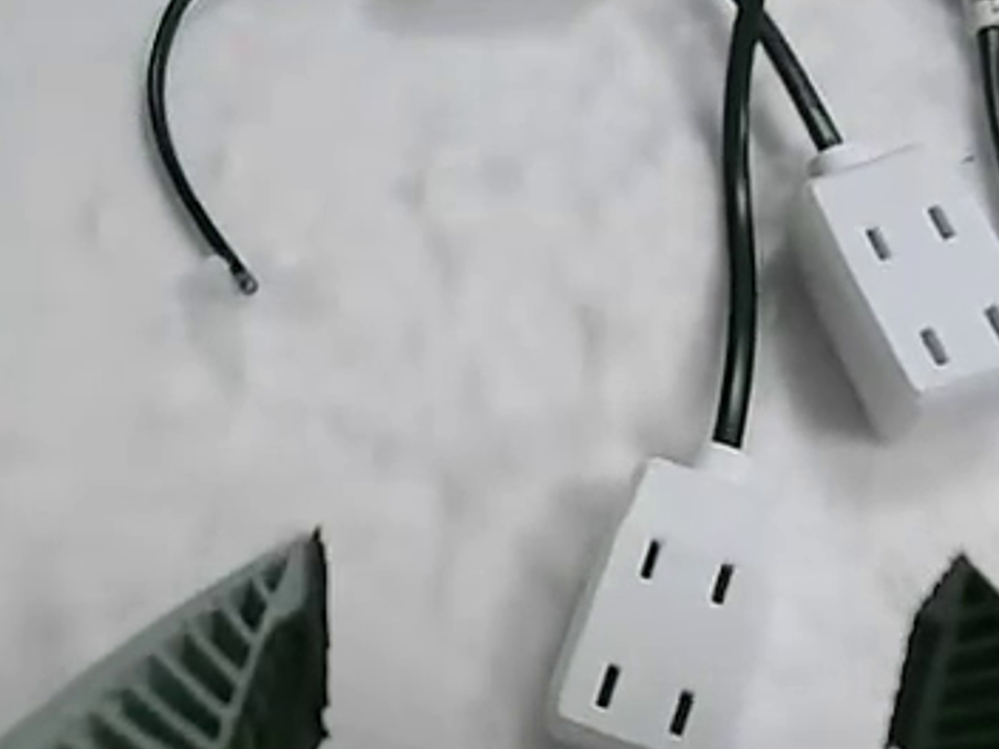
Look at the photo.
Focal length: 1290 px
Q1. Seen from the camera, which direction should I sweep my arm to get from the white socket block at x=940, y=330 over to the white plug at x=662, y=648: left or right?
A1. left

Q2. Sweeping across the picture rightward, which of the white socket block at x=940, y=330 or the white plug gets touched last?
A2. the white socket block

